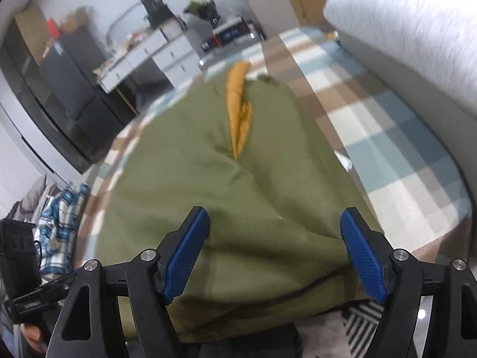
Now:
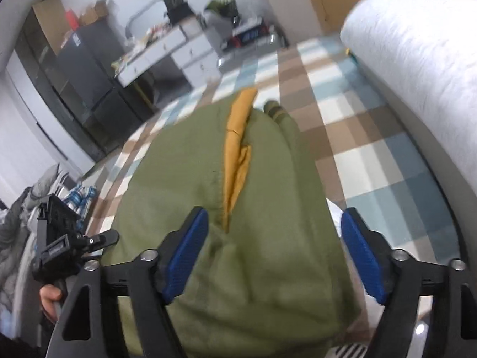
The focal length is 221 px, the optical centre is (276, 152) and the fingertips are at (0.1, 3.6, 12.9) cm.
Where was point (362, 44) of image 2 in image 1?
[345, 13]
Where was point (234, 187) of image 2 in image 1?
[239, 136]
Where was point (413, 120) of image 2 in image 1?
[399, 72]
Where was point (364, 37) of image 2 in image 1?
[346, 6]
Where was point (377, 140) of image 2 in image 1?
[365, 98]
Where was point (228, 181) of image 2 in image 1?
[234, 129]
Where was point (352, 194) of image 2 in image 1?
[350, 141]
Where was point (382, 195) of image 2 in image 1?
[379, 139]
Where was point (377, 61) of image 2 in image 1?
[358, 25]
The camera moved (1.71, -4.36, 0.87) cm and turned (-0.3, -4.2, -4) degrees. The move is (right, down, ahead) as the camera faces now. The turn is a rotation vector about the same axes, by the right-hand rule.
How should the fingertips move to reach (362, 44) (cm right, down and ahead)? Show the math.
Same point in image 1: (345, 13)
Lens distortion: too large to triangulate
Estimated depth ≈ 20.4 cm
Right of the camera ≈ 9.3 cm
Down from the camera ≈ -11.6 cm
From the fingertips = (right, down, depth) − fingertips = (9.3, -11.6, 20.4) − (0.1, 3.6, 12.9) = (9.2, -15.2, 7.5) cm
Between the fingers? no
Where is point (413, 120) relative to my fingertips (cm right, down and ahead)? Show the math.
Same point in image 1: (399, 72)
Lens distortion: too large to triangulate
Estimated depth ≈ 18.4 cm
Right of the camera ≈ 13.4 cm
Down from the camera ≈ -3.2 cm
From the fingertips = (right, down, depth) − fingertips = (13.4, -3.2, 18.4) − (0.1, 3.6, 12.9) = (13.3, -6.8, 5.5) cm
Between the fingers? no
